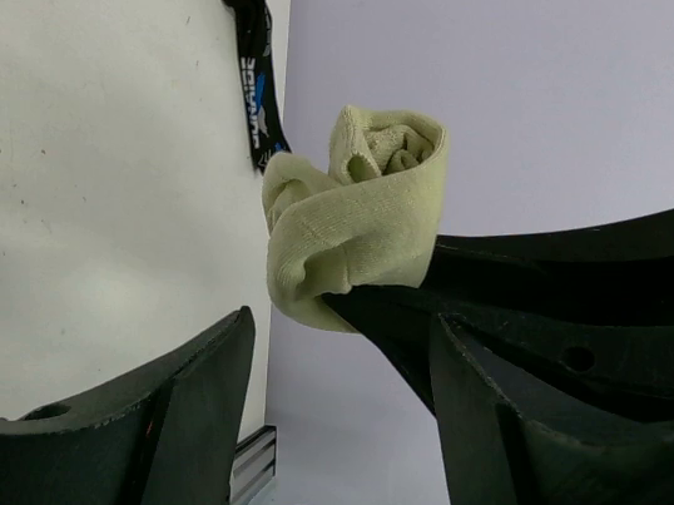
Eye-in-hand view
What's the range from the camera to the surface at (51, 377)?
around 28.2 centimetres

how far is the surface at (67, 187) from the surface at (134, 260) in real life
around 8.1 centimetres

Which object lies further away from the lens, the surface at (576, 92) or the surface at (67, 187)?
the surface at (576, 92)

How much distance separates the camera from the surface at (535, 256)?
around 15.7 centimetres

